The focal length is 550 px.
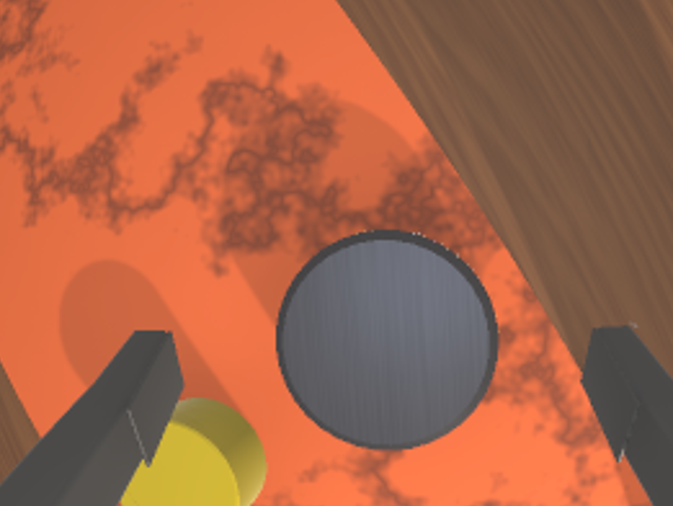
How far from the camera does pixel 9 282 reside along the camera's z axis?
0.273m

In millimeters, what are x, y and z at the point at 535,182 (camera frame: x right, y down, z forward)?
(85, -31, 227)

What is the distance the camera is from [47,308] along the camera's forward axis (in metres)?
0.267

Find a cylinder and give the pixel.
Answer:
(197, 476)

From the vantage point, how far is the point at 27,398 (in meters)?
0.271

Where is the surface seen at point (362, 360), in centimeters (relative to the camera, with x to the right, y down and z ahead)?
(0.9, 3.9, 20.2)

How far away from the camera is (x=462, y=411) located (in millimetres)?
195

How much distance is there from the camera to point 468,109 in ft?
0.762

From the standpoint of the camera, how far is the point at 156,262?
0.255 metres

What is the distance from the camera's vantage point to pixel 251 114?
0.810 ft

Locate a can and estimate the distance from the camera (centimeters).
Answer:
[388, 339], 20.0 centimeters

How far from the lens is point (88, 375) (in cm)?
26.3
